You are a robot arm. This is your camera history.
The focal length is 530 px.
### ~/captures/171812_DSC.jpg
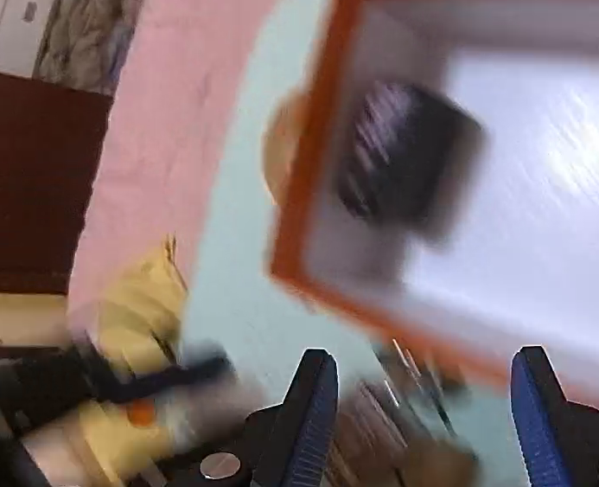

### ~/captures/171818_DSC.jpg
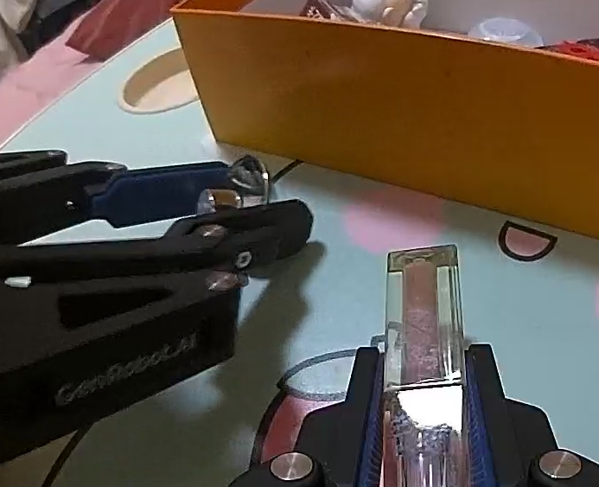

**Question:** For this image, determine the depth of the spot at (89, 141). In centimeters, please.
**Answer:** 27.7

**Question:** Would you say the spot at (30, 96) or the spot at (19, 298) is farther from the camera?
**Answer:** spot at (30, 96)

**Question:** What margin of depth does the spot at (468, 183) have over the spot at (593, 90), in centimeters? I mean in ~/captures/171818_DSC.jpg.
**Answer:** 5.7

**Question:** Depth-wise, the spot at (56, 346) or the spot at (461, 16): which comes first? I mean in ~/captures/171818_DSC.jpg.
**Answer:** spot at (56, 346)

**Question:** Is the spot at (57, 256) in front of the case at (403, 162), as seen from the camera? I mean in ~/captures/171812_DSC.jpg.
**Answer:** nope

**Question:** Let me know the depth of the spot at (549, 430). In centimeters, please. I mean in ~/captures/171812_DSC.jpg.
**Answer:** 8.2

